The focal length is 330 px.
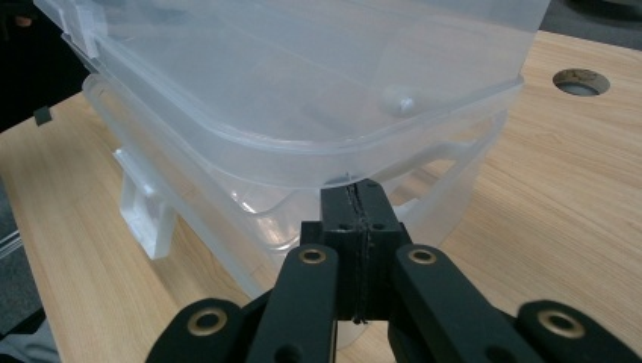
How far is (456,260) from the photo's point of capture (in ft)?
0.790

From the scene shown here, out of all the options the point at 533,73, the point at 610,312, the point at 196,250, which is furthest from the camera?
the point at 533,73

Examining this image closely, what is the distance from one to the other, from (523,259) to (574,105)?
189 millimetres

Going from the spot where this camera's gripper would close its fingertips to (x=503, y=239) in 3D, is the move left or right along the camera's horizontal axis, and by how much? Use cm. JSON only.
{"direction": "right", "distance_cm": 12.9}

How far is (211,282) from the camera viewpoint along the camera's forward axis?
10.38 inches

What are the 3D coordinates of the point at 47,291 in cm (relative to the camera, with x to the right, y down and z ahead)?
(-23.5, 9.4, 28.2)

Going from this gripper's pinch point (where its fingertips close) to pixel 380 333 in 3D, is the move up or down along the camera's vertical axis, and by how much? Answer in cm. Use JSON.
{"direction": "down", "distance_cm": 9.3}

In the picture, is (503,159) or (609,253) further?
(503,159)

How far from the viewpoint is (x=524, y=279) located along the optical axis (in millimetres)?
225

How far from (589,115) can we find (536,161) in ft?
0.273

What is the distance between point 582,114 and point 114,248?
458 mm

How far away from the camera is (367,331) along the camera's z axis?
0.726 feet

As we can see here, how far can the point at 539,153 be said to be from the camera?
29.1 cm

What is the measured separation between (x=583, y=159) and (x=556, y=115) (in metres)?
0.058

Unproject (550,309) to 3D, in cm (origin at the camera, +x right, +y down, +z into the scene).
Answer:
(4.2, 2.3, 5.9)

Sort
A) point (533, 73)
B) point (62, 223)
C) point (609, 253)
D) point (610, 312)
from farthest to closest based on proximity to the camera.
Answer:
point (533, 73)
point (62, 223)
point (609, 253)
point (610, 312)

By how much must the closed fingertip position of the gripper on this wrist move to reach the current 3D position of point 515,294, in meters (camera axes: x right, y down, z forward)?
(0.123, 0.067, 0.108)

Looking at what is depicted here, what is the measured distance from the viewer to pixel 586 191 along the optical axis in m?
0.260

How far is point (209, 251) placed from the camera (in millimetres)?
281

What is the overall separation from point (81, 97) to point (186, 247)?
36.8cm

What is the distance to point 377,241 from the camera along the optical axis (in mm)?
83

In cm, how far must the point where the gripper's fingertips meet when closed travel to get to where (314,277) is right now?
4.7

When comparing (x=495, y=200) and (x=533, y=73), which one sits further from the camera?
(x=533, y=73)

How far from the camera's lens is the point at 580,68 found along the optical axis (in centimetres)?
35.4

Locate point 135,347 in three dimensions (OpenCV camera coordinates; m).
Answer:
(-0.135, 0.121, 0.240)

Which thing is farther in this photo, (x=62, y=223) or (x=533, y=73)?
(x=533, y=73)

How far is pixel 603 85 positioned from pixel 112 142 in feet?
1.815
